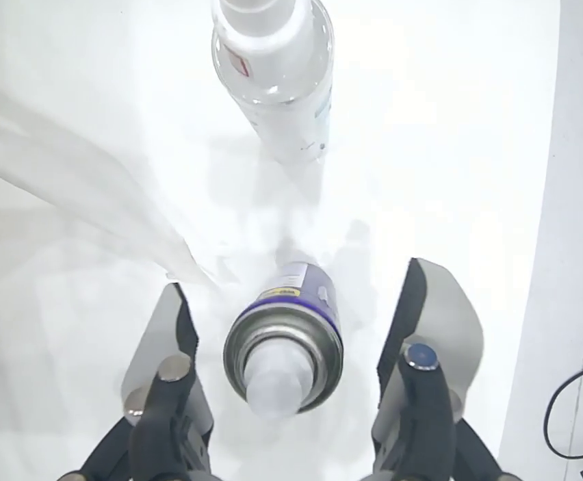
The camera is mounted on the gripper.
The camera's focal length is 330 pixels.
Report the depth value at pixel x=315, y=128.
139 millimeters

Pixel x=426, y=155: less than 90 millimeters from camera? Reply YES or NO.
NO

How far do you reckon pixel x=51, y=86 is from pixel x=139, y=227?
106 millimeters

what depth is pixel x=104, y=131 at
215 millimeters

Report the depth value at pixel x=347, y=425.
206 millimeters

Camera distance of pixel x=51, y=86?
217 millimeters

please estimate depth for pixel x=567, y=150
711 millimeters

How far from the camera would you say pixel x=139, y=227 is?
217 millimeters

